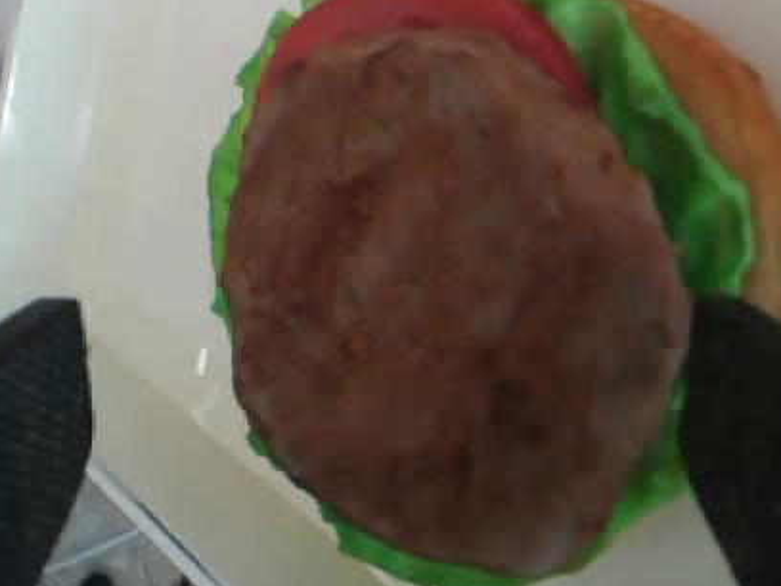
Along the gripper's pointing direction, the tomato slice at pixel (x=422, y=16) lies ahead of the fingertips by 5.7 centimetres.
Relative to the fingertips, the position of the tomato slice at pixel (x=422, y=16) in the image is higher.
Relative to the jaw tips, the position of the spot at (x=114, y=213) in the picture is higher.
